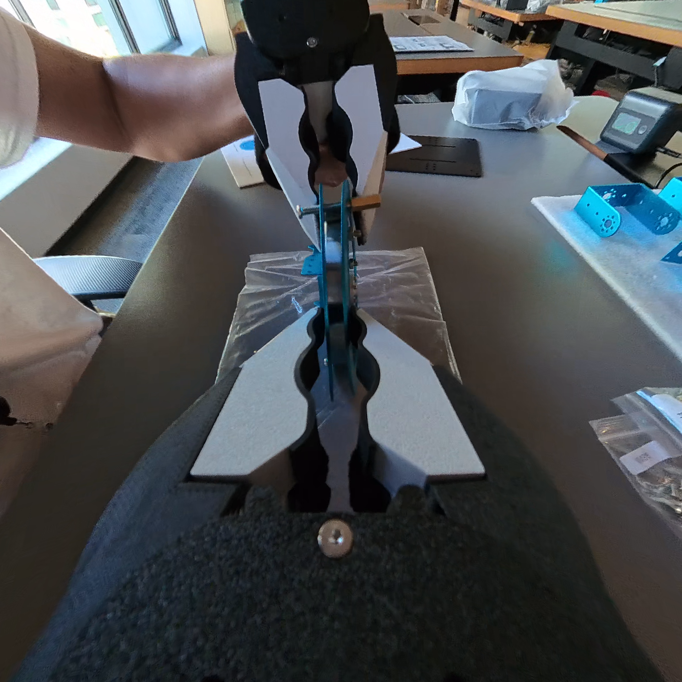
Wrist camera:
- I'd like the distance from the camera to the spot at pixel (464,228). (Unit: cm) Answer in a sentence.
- The spot at pixel (464,228) is at a depth of 31.5 centimetres.
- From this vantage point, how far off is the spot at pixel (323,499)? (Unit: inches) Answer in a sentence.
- Looking through the camera, the spot at pixel (323,499) is about 6.3 inches away.
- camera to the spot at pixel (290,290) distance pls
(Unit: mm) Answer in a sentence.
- The spot at pixel (290,290) has a depth from the camera of 262 millimetres.
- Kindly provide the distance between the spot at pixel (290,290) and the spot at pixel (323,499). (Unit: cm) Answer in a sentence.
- The distance separating the spot at pixel (290,290) and the spot at pixel (323,499) is roughly 17.3 centimetres.
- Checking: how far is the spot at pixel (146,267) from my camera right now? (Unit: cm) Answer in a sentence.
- The camera is separated from the spot at pixel (146,267) by 28.8 centimetres.
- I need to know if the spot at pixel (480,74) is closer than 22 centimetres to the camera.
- No.
